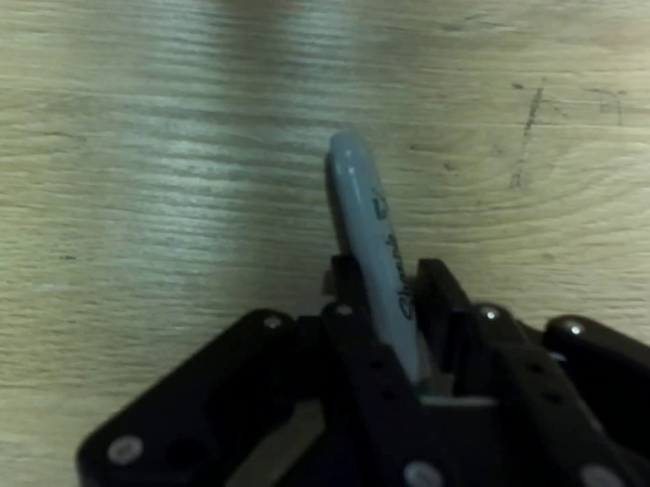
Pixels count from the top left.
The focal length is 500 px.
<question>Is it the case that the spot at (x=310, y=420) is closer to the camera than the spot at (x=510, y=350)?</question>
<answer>Nope</answer>
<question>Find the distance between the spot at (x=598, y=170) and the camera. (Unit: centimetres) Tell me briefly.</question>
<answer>From the lens, the spot at (x=598, y=170) is about 20.0 cm away.</answer>
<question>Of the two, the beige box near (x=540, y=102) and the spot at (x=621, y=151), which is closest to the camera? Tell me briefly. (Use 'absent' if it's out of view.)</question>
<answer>absent</answer>
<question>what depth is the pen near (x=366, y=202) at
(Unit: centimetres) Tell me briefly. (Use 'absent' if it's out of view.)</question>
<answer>The depth of the pen near (x=366, y=202) is 16.8 cm.</answer>
